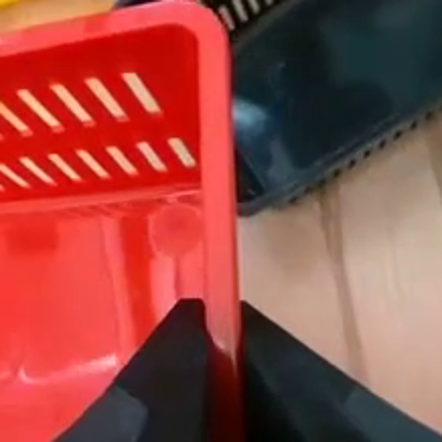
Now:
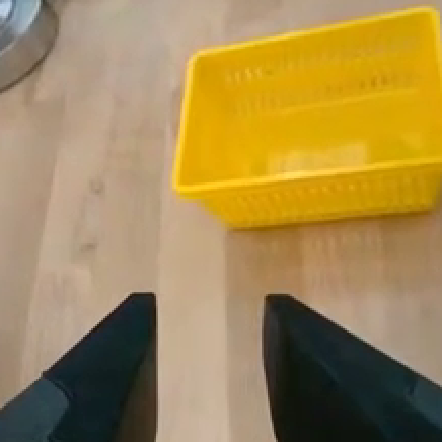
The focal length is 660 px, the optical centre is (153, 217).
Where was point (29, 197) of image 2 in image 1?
out of view
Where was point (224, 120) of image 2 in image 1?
out of view
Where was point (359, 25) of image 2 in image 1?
out of view
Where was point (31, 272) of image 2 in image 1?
out of view
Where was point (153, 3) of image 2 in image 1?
out of view
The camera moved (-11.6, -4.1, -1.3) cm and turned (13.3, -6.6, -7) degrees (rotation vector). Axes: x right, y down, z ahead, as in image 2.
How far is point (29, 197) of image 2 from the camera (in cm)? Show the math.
Match in image 1: out of view, so can't triangulate
Estimated depth ≈ 51.5 cm
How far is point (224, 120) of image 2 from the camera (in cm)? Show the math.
Match in image 1: out of view, so can't triangulate
Estimated depth ≈ 43.6 cm
